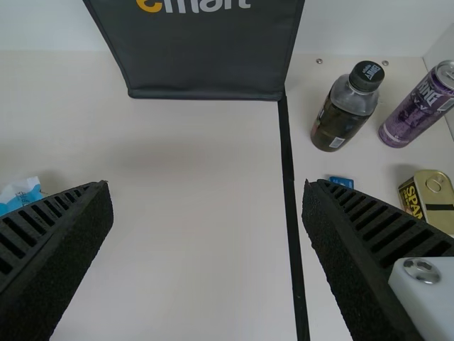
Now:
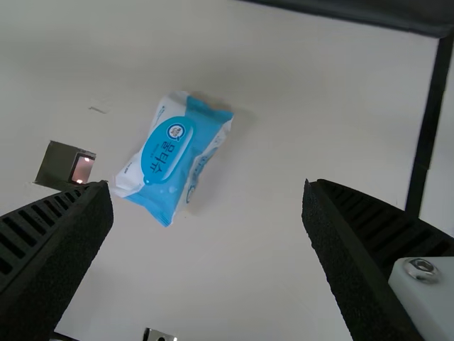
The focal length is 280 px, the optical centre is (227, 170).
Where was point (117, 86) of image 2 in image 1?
[56, 171]
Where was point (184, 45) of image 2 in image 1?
[107, 133]
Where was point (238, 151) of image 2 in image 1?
[159, 198]
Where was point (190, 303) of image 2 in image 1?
[138, 331]
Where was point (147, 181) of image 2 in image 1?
hidden
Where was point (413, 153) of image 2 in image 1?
[281, 172]
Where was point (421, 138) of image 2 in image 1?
[284, 162]
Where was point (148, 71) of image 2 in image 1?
[81, 156]
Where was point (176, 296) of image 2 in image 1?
[124, 328]
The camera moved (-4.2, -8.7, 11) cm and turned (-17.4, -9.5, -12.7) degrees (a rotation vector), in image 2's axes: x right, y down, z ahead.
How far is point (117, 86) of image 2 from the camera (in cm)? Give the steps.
Match in image 1: (56, 171)
Lens distortion: small
Without the rotation = (56, 171) rotated by (17.4, 9.5, 12.7) degrees = (119, 55)
Shift in y = 55 - 86 = -31 px
Pixels from centre = 55 - 170 = -115 px
Depth = (focal length × move down - pixels from centre × move ahead) / shift = (280 × (-8.7) - (-115) × 11) / (-31) = (-2436 - (-1265)) / (-31) = -1171 / (-31) = 37.8 cm
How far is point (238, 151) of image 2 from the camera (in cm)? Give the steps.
Match in image 1: (159, 198)
Lens distortion: small
Without the rotation = (159, 198) rotated by (17.4, 9.5, 12.7) degrees = (211, 102)
Shift in y = 102 - 151 = -49 px
Pixels from centre = 102 - 170 = -68 px
Depth = (focal length × move down - pixels from centre × move ahead) / shift = (280 × (-8.7) - (-68) × 11) / (-49) = (-2436 - (-748)) / (-49) = -1688 / (-49) = 34.4 cm
